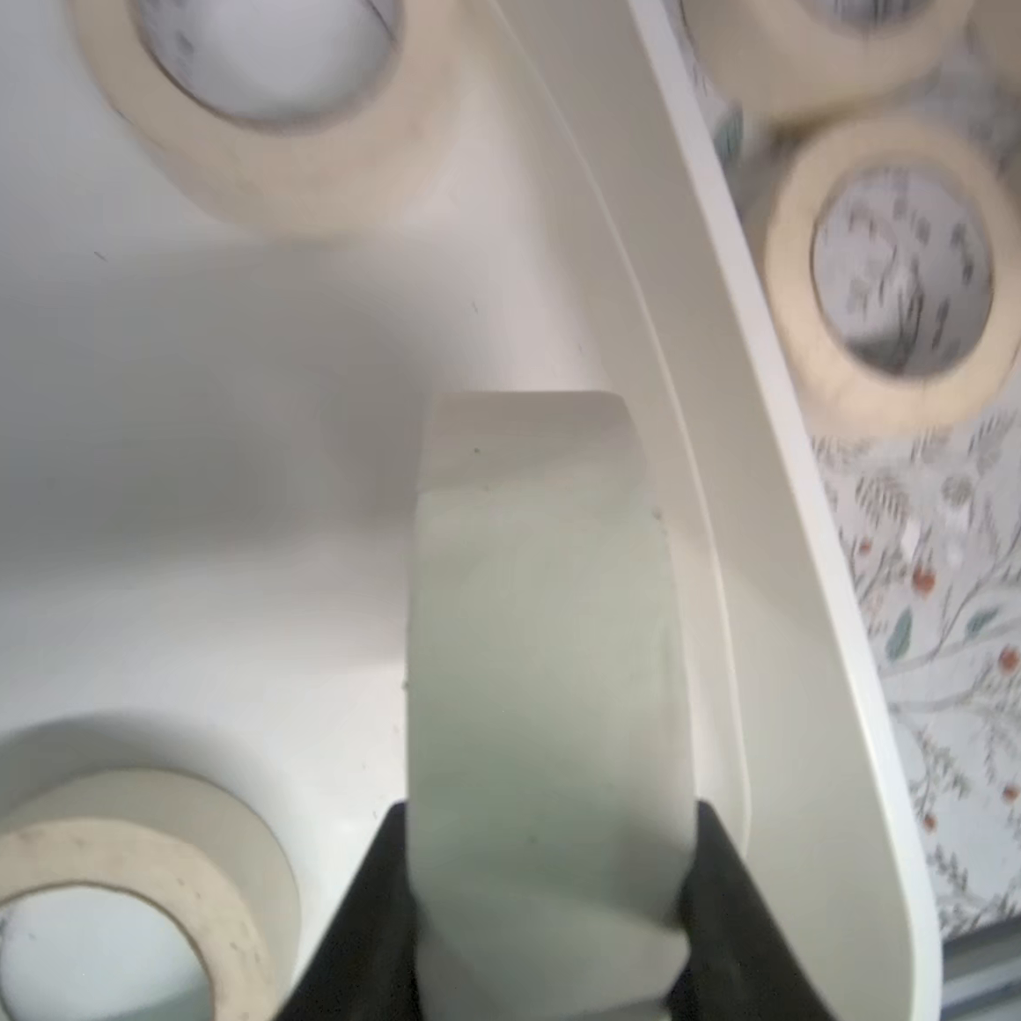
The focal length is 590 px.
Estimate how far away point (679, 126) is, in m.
0.15
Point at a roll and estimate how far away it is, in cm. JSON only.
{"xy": [882, 228], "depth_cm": 26.1}
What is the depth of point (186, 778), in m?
0.21
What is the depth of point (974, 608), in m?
0.27
